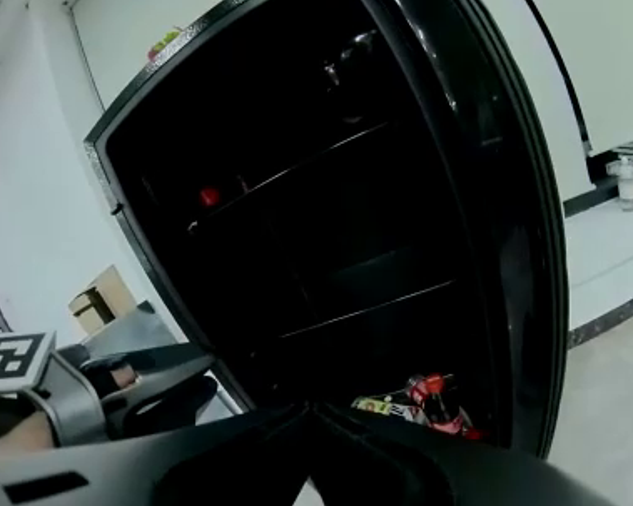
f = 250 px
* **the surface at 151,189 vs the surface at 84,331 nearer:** The surface at 151,189.
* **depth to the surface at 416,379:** 57 centimetres.
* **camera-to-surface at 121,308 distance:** 93 centimetres.
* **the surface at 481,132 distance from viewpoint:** 14 centimetres.
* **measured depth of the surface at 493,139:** 14 centimetres.
